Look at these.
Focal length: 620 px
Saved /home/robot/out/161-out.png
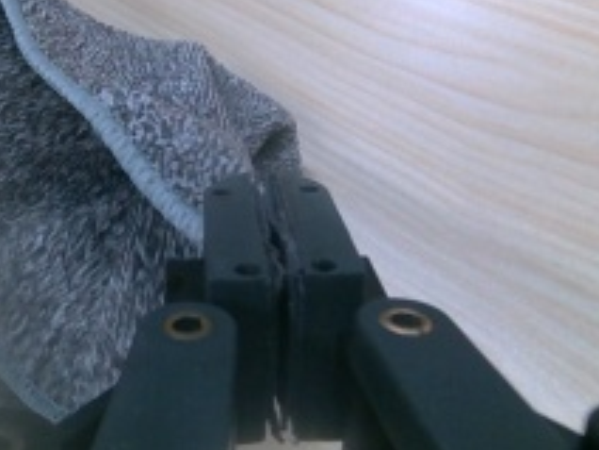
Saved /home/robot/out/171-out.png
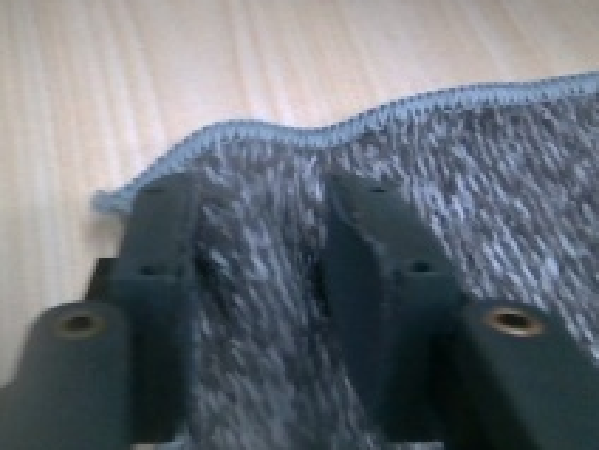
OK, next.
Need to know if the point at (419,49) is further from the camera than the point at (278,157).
Yes
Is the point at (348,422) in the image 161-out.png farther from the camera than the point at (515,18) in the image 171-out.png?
No
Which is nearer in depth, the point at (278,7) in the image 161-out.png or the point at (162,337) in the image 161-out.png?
The point at (162,337) in the image 161-out.png
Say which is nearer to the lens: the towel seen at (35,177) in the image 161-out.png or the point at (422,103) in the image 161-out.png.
The towel seen at (35,177) in the image 161-out.png
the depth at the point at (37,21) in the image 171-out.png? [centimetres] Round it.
About 14 centimetres
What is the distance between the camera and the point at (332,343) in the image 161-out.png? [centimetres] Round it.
About 8 centimetres
